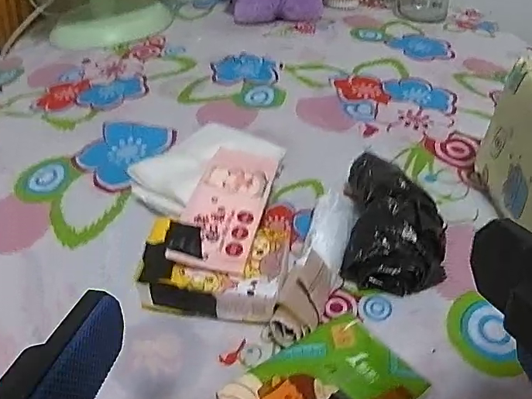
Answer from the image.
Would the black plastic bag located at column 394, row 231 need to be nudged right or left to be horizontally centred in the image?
left

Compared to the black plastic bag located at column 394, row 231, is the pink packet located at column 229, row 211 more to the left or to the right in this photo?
left

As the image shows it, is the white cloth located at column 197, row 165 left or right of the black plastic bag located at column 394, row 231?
left

